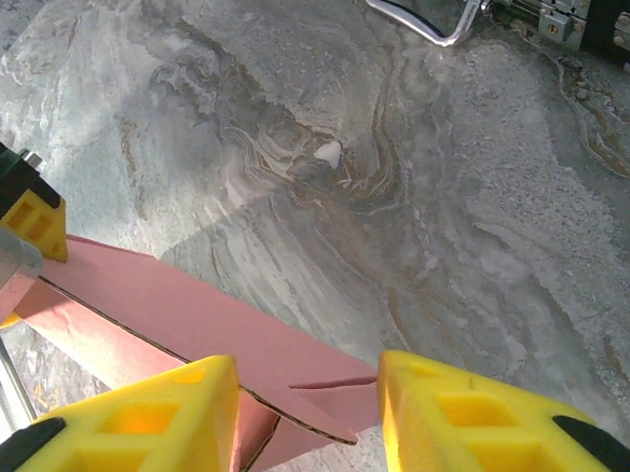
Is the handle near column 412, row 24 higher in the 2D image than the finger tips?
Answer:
Yes.
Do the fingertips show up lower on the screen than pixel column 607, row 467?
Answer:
No.
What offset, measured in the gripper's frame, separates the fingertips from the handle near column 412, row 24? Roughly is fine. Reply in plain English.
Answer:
Looks like 8 centimeters right, 7 centimeters up and 26 centimeters forward.
